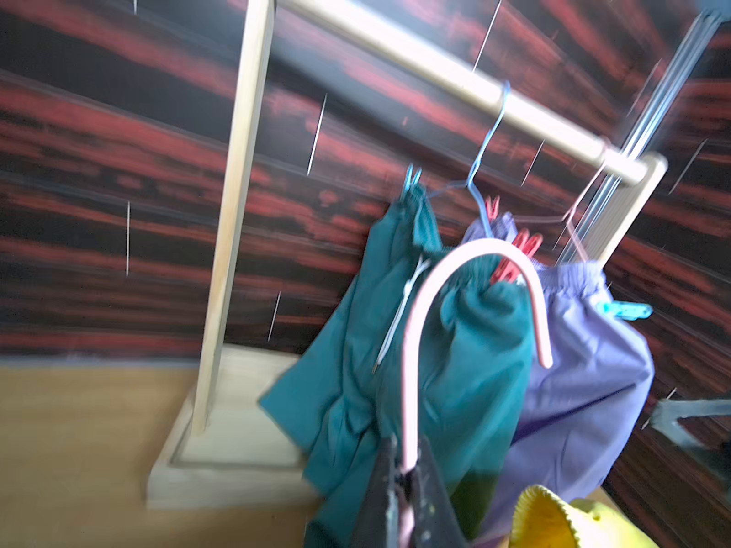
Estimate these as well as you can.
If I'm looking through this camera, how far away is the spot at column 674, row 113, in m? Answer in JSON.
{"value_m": 0.633}

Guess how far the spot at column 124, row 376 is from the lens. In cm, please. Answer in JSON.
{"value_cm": 54.4}

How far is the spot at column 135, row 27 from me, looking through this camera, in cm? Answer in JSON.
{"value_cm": 39.5}

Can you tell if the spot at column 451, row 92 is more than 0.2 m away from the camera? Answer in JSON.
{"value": true}

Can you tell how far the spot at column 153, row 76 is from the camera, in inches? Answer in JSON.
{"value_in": 16.5}

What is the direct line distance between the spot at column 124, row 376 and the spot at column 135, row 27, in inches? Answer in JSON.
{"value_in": 18.4}

